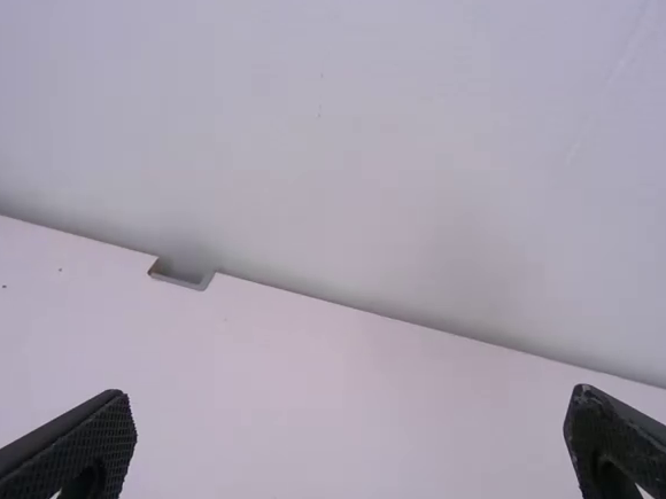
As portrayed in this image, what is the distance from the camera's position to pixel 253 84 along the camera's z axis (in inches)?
14.77

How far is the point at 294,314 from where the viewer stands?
0.467m

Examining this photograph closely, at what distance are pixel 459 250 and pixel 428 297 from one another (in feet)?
0.233

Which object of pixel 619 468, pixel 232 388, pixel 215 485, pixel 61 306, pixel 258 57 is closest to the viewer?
pixel 619 468

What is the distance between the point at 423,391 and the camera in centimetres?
42.0

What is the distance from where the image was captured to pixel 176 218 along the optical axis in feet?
1.600

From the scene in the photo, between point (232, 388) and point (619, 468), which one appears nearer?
point (619, 468)

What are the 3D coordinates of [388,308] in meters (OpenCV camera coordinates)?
(0.062, 0.065, 0.502)

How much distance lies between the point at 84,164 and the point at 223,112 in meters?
0.179

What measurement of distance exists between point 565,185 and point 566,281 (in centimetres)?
10.9

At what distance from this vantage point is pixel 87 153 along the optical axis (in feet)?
1.503

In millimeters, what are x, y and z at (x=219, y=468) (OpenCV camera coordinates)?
(-85, 165, 340)

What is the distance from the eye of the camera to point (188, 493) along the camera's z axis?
0.323 metres

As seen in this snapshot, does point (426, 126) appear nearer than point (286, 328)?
Yes

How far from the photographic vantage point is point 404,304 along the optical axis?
494mm

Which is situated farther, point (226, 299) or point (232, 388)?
point (226, 299)

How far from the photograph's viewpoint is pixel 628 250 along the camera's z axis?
1.294 ft

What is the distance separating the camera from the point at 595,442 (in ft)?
0.270

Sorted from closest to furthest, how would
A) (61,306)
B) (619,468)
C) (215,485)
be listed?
(619,468) < (215,485) < (61,306)

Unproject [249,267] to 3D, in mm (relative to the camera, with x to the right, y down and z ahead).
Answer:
(-93, 21, 510)

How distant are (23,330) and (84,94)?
220mm

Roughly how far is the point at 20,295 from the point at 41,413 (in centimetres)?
13.6

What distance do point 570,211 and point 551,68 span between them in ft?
0.419
